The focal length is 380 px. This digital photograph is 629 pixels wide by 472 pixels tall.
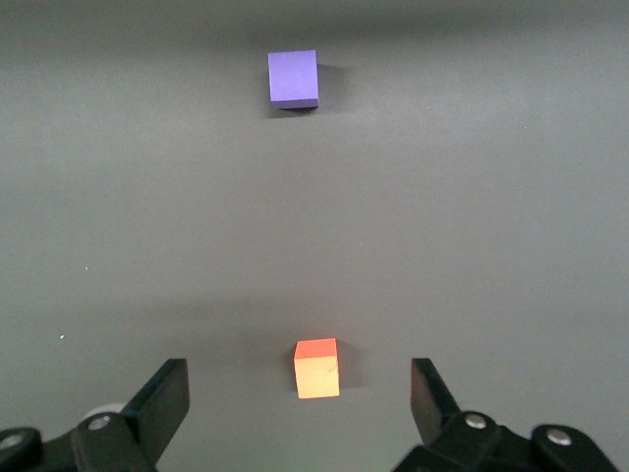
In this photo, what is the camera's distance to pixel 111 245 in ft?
1.915

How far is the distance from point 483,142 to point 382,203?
0.543ft

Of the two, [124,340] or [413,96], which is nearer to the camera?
[413,96]

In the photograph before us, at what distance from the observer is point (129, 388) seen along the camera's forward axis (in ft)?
2.029

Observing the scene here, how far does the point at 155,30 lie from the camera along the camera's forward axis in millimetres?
534

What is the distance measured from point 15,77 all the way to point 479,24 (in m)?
0.667

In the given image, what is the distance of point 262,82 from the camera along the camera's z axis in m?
0.539

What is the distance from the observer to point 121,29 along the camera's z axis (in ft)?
1.758

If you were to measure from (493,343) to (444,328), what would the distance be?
8.0 cm

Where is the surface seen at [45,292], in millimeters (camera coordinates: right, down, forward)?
(-432, 88, 600)

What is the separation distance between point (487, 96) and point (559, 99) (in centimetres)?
10.0

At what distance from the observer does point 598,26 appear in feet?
1.679

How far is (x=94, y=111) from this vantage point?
554 millimetres

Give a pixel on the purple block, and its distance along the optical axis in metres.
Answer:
(293, 78), 0.484 metres

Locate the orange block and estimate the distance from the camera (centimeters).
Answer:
(316, 369), 55.0 centimeters

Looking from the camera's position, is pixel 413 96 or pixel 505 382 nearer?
pixel 413 96

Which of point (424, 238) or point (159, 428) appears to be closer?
point (159, 428)

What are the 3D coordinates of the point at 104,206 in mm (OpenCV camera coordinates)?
(-323, -48, 575)

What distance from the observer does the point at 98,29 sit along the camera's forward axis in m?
0.537
